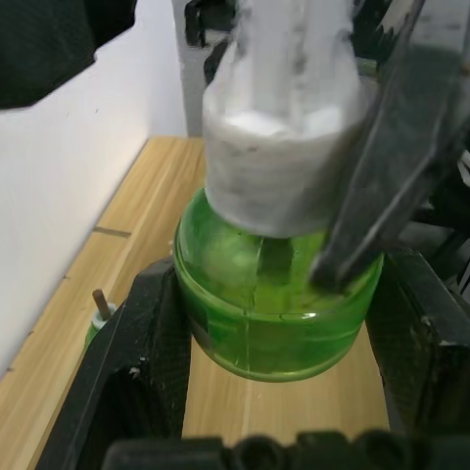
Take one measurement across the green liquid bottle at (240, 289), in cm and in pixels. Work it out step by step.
True size ≈ 4.0 cm
Edge pixels: (174, 265), (358, 332)
Apparent size = √((358 - 174)² + (332 - 265)²) = 196 px
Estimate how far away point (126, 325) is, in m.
0.07
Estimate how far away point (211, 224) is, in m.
0.07
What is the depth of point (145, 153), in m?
0.54
